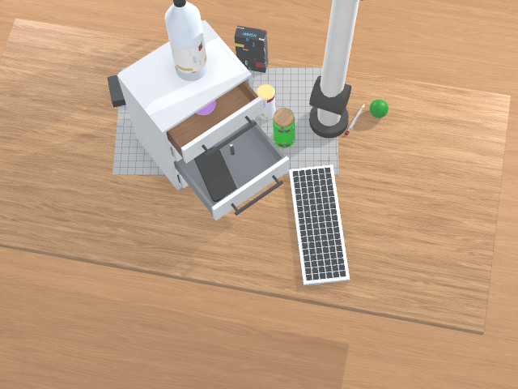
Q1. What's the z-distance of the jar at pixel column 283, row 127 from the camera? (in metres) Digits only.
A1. 2.82

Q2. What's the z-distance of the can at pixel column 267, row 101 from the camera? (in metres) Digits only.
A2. 2.87

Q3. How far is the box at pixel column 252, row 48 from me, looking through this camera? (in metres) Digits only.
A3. 2.93

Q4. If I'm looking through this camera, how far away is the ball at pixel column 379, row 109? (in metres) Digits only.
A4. 2.92

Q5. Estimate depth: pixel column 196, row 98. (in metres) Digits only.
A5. 2.60

